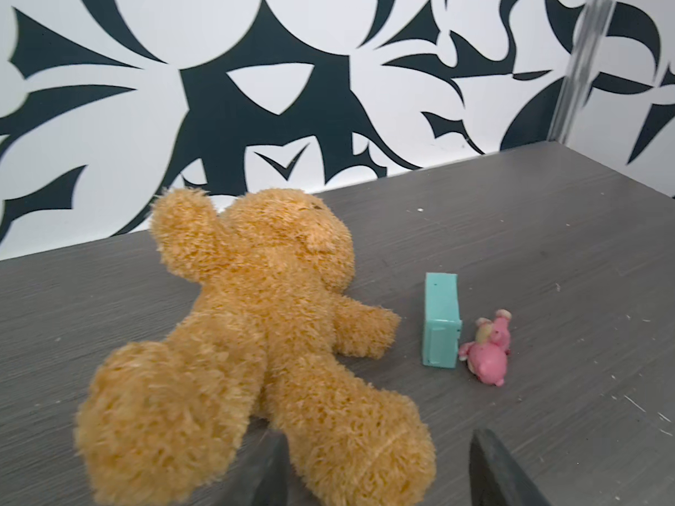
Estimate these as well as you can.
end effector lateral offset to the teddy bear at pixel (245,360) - left 7.4 cm
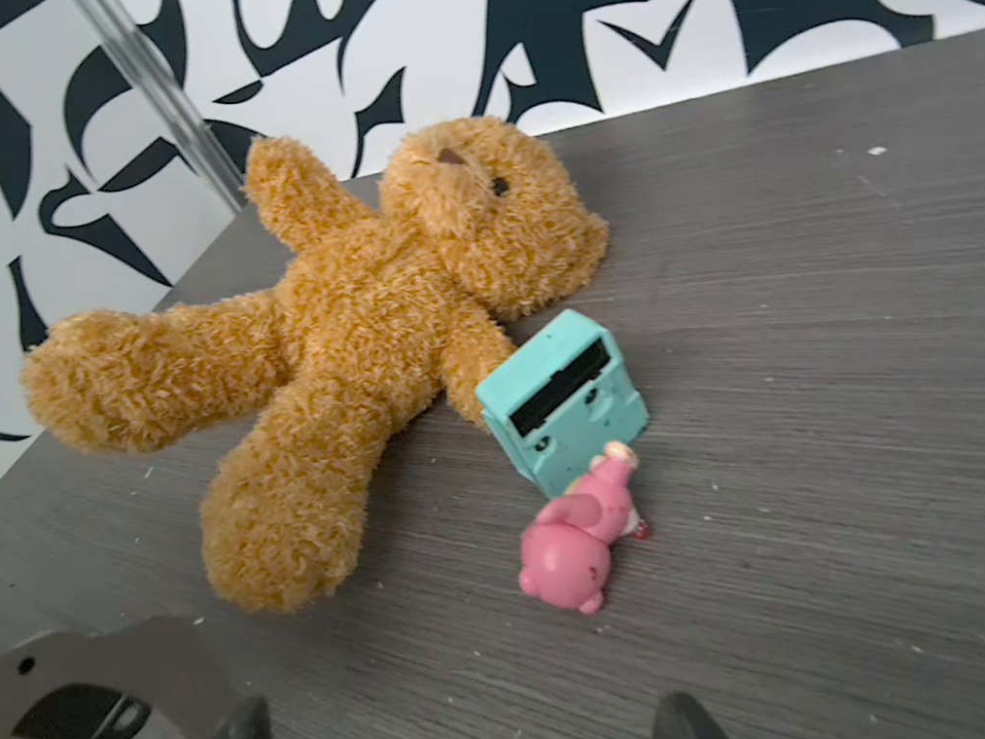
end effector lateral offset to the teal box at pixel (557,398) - right 4.1 cm
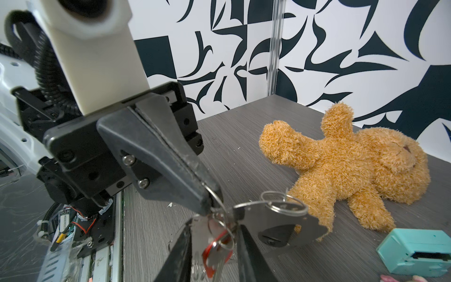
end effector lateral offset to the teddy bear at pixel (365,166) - right 27.8 cm
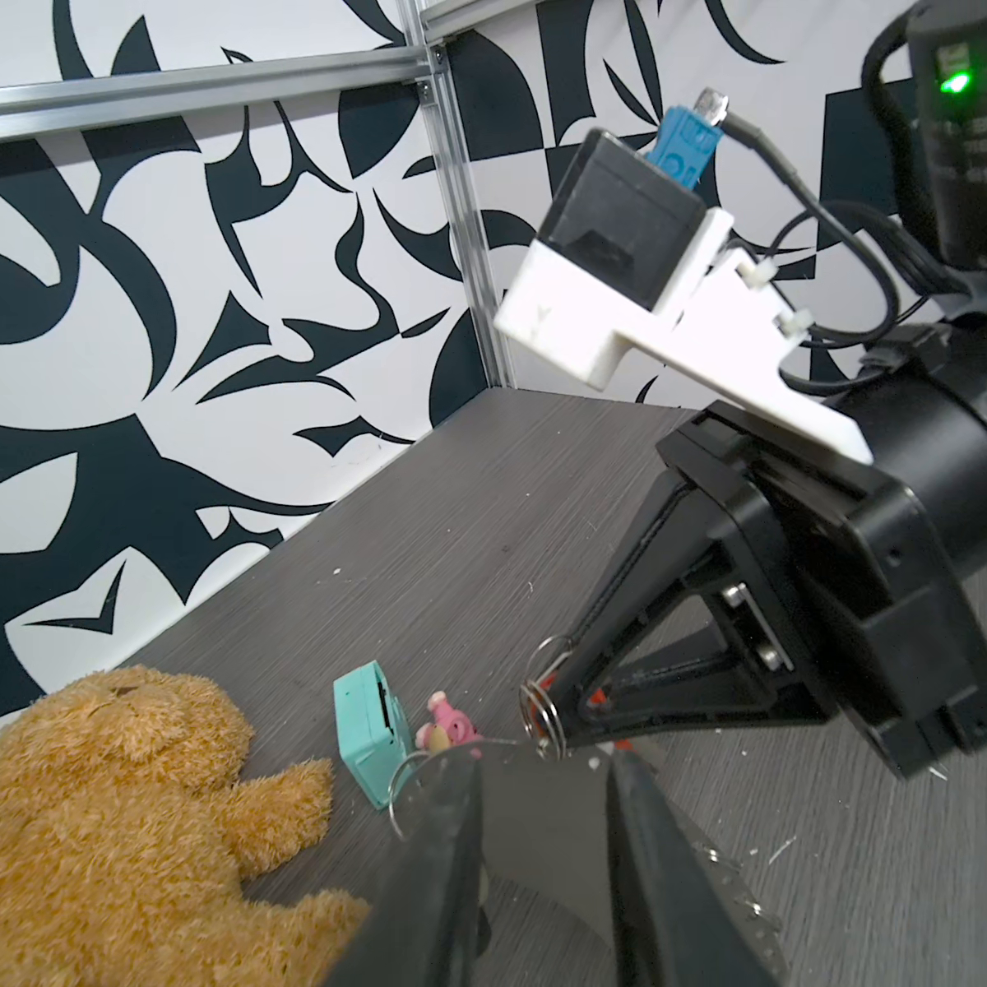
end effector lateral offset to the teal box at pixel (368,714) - left 10.2 cm
